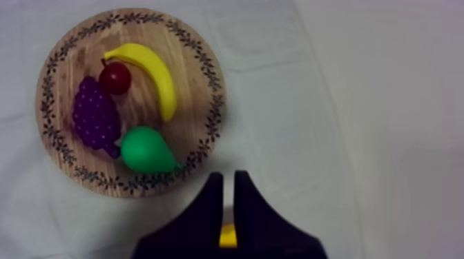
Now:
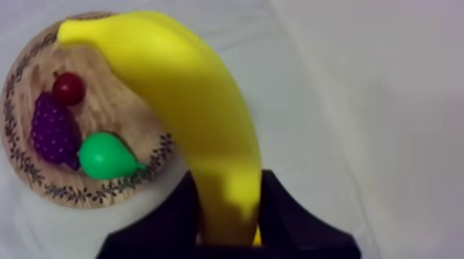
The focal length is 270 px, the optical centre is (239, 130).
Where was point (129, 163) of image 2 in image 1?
[168, 161]
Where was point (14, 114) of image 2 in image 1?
[53, 91]
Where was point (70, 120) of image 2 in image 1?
[112, 109]
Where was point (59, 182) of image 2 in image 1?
[91, 167]
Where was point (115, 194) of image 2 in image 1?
[147, 188]
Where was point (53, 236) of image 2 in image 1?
[74, 218]
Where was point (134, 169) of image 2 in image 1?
[172, 167]
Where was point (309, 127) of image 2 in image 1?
[329, 152]
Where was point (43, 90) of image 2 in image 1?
[87, 74]
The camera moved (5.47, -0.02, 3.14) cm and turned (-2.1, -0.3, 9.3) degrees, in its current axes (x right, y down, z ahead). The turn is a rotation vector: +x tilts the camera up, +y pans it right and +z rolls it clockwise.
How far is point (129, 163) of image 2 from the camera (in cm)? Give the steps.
In image 1: (168, 161)
Lens distortion: too large to triangulate
Depth by eye ≈ 32.7 cm
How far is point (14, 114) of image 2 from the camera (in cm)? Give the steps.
In image 1: (53, 91)
Lens distortion: too large to triangulate
Depth by eye ≈ 30.1 cm
